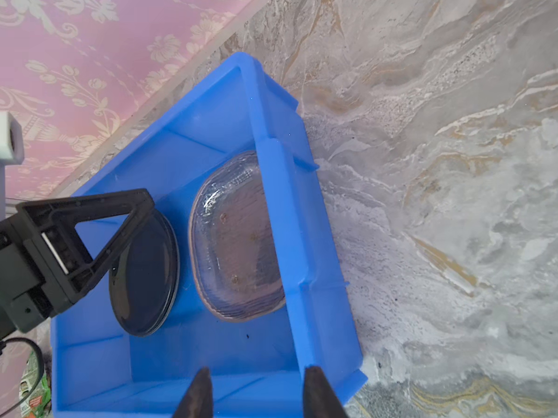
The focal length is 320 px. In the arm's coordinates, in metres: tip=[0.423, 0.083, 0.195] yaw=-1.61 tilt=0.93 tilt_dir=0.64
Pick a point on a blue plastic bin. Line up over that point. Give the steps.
Blue plastic bin: pixel (121, 377)
Where the gripper would land: (409, 320)
Offset right in the image ≈ -0.366 m
Offset up in the image ≈ -0.095 m
Image right, in the arm's axes = (cos(yaw), sin(yaw)) = (cos(-1.61), sin(-1.61)) = (-0.039, -0.999)
Image up, in the arm's axes = (-sin(yaw), cos(yaw)) = (0.999, -0.039)
Move = offset right * image right + offset up * image up = -0.366 * (-0.039, -0.999) + (-0.095) * (0.999, -0.039) = (-0.081, 0.369) m
Target = tip + move = (0.423, 0.083) + (-0.081, 0.369) = (0.342, 0.452) m
Distance to move = sqrt((-0.081)^2 + 0.369^2) = 0.378 m
Lined up before the move (within 0.02 m)? 0.378 >= 0.02, so no
